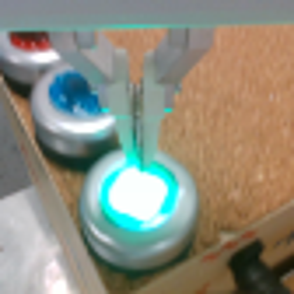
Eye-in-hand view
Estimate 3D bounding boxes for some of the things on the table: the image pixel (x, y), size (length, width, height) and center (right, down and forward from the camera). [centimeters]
blue silver button light: [134, 218], [6.4, 6.2, 3.9], [-0.4, 3.8, 21.3] cm

